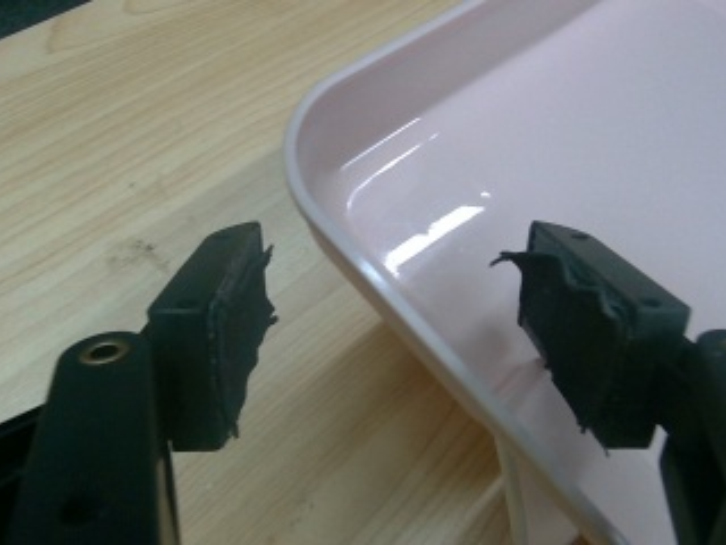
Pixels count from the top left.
<question>The spot at pixel (234, 162) vs the spot at pixel (123, 339): is the first one nearer the camera? Write 1 for yes and 0 for no.</question>
<answer>0</answer>
<question>Tell me if the spot at pixel (702, 316) is beyond 0.078 meters from the camera. Write 1 for yes and 0 for no.</question>
<answer>1</answer>
<question>Estimate the depth separation of the spot at pixel (266, 157) relative to the spot at pixel (214, 425).</question>
<answer>0.142 meters</answer>
<question>depth from camera for the spot at pixel (123, 362)</question>
<answer>0.070 meters</answer>
